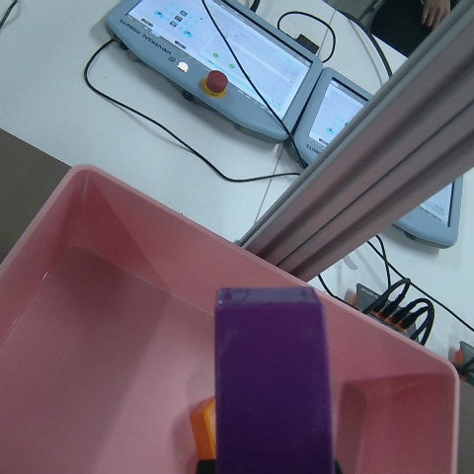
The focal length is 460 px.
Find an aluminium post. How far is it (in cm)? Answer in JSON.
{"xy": [393, 168], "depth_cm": 26.7}
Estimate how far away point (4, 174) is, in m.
0.387
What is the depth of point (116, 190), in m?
0.314
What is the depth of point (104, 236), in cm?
36.1
